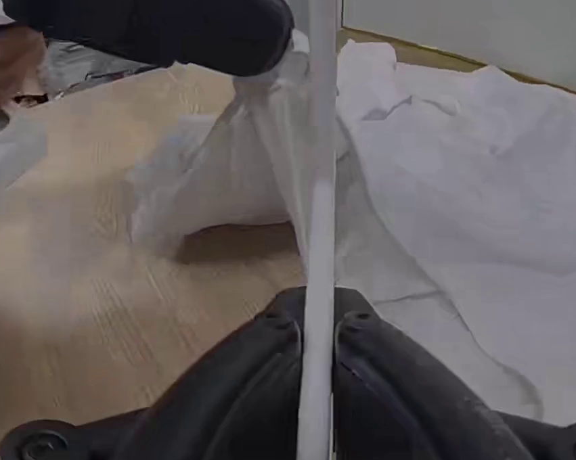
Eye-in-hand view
[request] Which one's further back, point [451, 352] or point [401, 285]? Tell me briefly.
[reply] point [401, 285]
[request] What's nearer the camera in this picture, point [230, 40] or point [491, 249]? Tell me briefly.
[reply] Point [230, 40], it seems.
[request] What depth would a depth sensor at the camera report for point [234, 26]? Answer in a sentence.
[reply] The depth is 12.0 cm.
[request] Compute the depth of point [250, 413] in camera coordinates. Answer in a sentence.
[reply] It's about 7.5 cm away.
[request] Give me the direct distance from point [491, 249] to point [451, 352]. Answer in a sentence.
[reply] I get 8.2 cm.
[request] Depth estimate for point [333, 370], please. Answer in a sentence.
[reply] That's 9.3 cm.
[request] Determine the distance from point [401, 285] to point [333, 370]. Tell me briefly.
[reply] roughly 15.6 cm
